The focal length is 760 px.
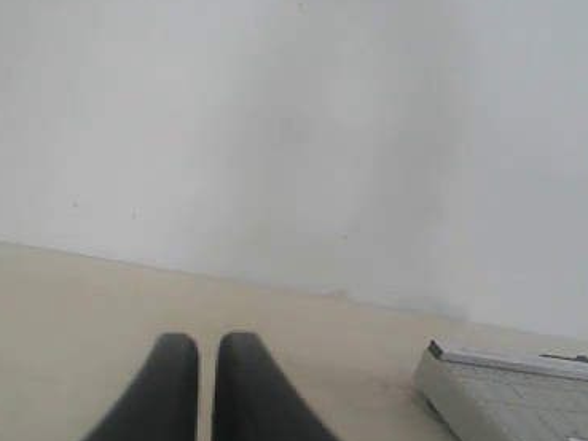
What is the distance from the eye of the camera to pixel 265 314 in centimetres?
69.8

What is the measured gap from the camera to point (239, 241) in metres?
0.728

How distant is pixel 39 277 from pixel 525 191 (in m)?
0.481

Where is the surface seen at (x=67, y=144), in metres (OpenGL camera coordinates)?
(-0.193, 0.065, -0.639)

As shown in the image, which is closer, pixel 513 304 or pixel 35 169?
pixel 35 169

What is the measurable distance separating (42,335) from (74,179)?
0.161m

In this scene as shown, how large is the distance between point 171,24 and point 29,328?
0.269 metres

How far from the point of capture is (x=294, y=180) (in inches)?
28.26

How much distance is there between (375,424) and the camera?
59.1cm

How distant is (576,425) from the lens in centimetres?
61.7

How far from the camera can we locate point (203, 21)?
2.068 ft

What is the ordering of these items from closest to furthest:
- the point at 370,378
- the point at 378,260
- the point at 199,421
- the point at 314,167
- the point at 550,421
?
1. the point at 199,421
2. the point at 550,421
3. the point at 370,378
4. the point at 314,167
5. the point at 378,260

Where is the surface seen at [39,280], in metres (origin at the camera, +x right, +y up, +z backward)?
(-0.210, -0.050, -0.616)

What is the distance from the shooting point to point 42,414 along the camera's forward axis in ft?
1.535

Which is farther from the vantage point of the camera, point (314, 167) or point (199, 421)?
point (314, 167)

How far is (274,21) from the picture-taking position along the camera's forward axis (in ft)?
2.129

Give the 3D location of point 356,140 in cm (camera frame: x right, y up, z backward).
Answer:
(5.7, 7.4, -72.0)

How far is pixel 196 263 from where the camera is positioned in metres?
0.724

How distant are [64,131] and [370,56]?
0.904 feet

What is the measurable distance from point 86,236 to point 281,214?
0.183 meters

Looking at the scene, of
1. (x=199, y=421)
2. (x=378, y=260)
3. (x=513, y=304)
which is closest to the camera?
(x=199, y=421)

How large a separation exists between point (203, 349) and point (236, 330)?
21.64 inches

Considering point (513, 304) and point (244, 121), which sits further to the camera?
point (513, 304)
